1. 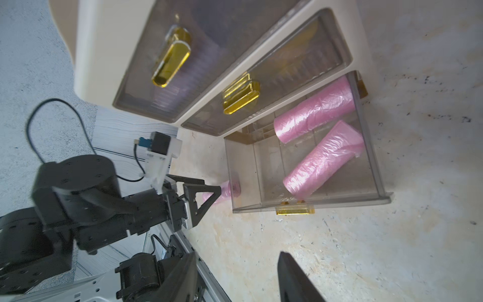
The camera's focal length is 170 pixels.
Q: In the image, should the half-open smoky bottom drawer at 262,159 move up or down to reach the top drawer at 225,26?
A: up
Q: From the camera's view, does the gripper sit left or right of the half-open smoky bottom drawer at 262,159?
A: left
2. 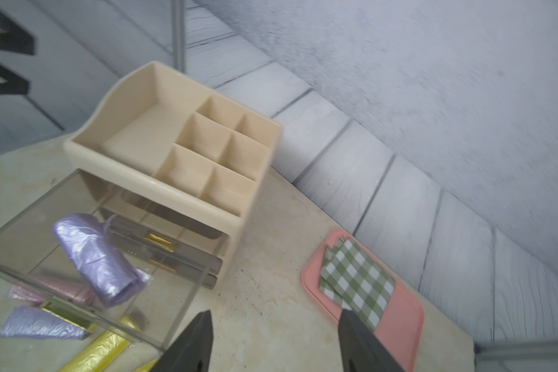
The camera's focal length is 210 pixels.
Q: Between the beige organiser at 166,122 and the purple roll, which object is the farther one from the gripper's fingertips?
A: the beige organiser
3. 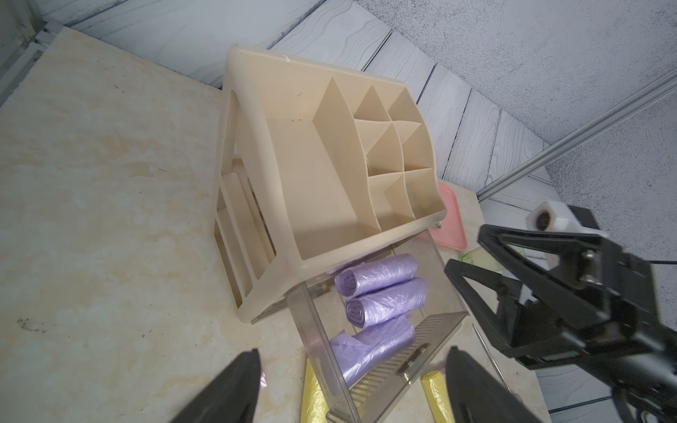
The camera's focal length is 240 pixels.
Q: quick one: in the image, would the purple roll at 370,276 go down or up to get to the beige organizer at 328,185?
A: up
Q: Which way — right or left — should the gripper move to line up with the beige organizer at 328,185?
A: left
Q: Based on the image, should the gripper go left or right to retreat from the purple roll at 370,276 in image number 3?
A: left
